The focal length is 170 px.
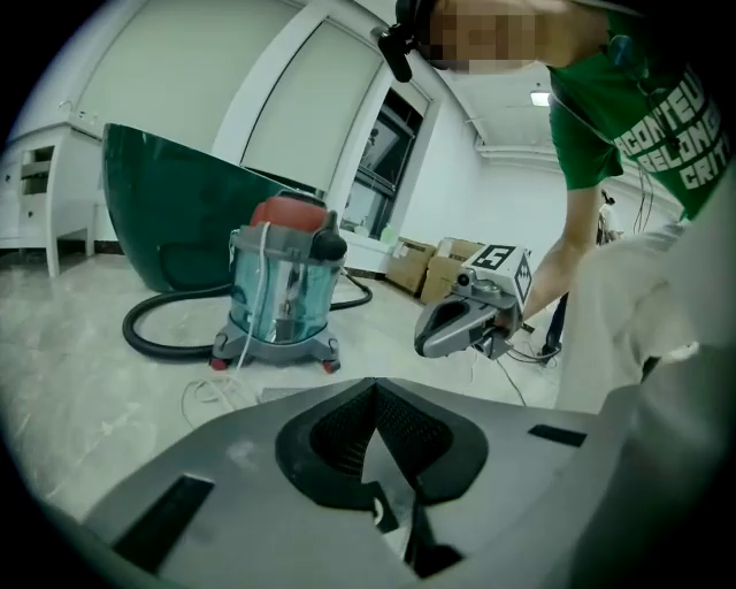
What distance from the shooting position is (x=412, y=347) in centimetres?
77.1

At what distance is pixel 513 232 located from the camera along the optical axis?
2062 mm

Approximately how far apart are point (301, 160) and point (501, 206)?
2.782 meters

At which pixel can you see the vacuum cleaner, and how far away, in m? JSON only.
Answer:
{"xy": [283, 290], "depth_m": 0.368}

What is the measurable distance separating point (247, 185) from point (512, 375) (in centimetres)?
147.6

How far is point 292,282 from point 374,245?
147.6 cm

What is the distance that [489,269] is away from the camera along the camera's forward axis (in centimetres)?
20.9

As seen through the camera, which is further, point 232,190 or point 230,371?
point 232,190

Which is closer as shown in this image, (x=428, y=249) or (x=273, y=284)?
(x=273, y=284)

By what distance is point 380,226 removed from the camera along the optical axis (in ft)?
6.623

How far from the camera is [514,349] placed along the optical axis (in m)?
1.072

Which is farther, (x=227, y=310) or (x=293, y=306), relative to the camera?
(x=227, y=310)

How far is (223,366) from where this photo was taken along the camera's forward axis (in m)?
0.344

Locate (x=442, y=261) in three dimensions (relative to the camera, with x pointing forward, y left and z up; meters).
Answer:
(1.391, -0.598, 0.287)

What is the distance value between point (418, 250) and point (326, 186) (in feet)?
3.353

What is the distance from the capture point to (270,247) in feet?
1.050

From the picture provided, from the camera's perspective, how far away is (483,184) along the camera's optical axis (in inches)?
91.01

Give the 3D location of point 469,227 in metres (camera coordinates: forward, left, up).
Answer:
(2.526, -1.614, 1.123)
